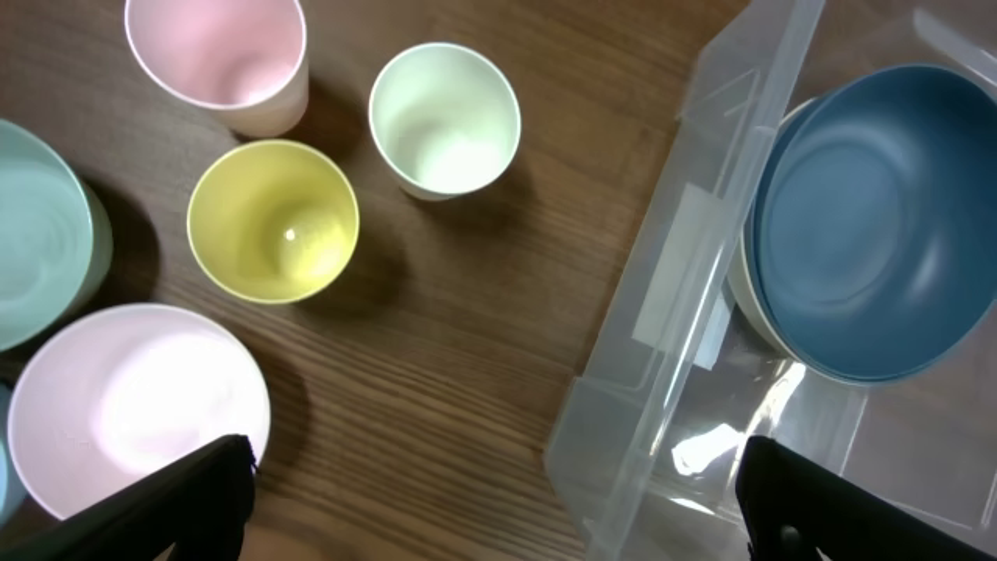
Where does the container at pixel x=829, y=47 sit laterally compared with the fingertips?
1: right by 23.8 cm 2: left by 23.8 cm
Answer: 1
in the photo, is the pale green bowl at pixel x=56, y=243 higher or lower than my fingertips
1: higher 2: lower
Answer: 1
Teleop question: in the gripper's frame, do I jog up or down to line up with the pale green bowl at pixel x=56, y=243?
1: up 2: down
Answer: 2
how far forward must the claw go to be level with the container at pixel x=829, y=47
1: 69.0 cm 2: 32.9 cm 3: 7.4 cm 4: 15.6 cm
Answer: 2
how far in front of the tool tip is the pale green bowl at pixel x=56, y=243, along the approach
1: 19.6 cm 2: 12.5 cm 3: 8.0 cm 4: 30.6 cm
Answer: 1
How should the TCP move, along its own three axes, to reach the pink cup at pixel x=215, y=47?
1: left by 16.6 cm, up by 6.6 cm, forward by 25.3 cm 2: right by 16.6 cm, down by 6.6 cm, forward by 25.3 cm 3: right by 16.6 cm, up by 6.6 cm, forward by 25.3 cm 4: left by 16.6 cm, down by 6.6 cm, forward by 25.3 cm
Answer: 1
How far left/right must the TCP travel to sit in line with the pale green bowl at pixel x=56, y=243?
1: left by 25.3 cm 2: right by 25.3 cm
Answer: 1
